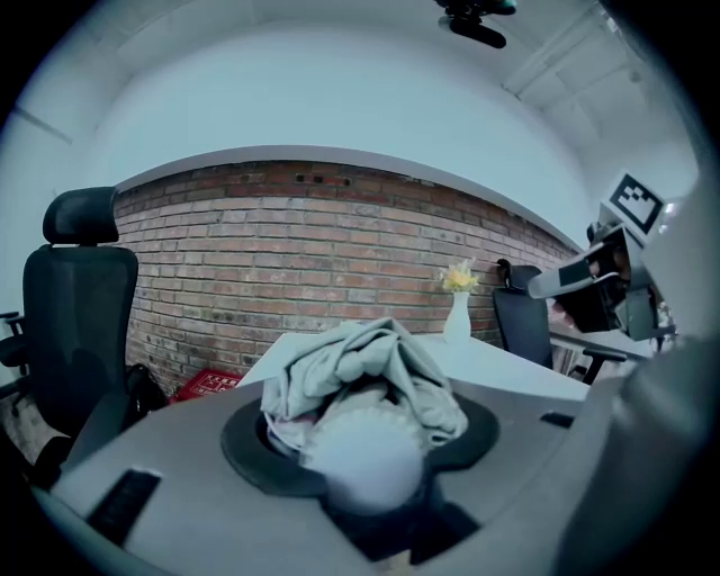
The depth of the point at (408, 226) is 69.6 cm.
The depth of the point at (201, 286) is 57.2 cm.
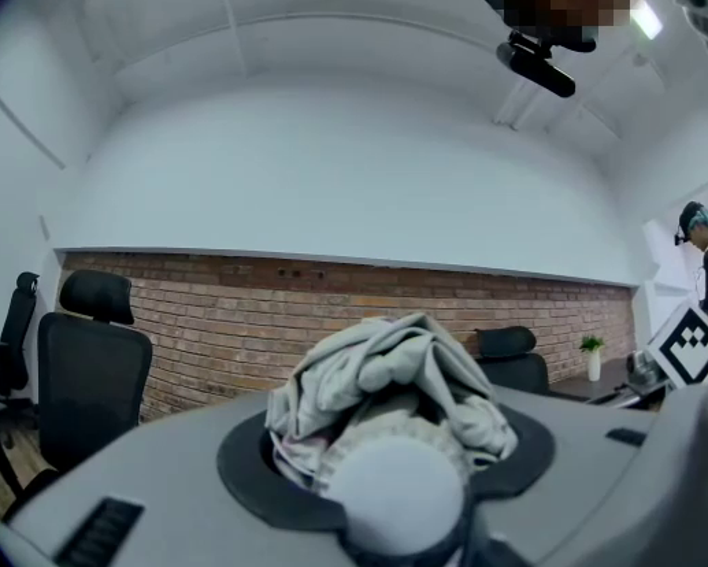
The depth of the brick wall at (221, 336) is 95.1 cm.
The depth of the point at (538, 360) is 80.9 cm.
